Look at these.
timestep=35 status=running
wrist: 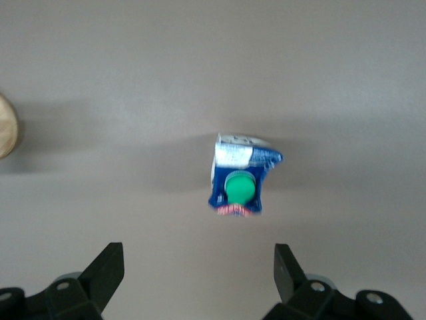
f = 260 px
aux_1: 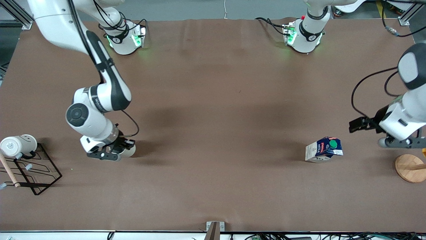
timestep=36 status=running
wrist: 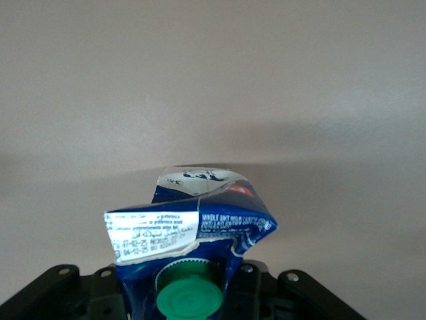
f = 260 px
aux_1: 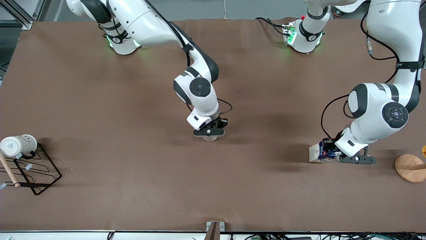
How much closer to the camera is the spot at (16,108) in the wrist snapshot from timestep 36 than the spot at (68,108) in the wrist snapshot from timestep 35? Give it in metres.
0.149 metres.
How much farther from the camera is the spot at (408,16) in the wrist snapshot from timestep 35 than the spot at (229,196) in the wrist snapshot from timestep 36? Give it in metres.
0.281 metres.
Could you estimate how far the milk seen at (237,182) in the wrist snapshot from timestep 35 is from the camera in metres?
0.264 metres.
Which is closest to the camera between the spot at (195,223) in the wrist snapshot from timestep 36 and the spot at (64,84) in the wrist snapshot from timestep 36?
The spot at (195,223) in the wrist snapshot from timestep 36.
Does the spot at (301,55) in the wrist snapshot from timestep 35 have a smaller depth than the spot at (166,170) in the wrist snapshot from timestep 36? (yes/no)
No.
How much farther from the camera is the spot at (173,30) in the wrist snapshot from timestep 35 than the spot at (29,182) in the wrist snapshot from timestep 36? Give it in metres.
0.113 metres.
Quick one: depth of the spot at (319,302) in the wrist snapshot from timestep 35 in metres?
0.095 metres.
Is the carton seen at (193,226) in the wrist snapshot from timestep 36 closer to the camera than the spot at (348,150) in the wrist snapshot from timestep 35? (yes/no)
Yes.
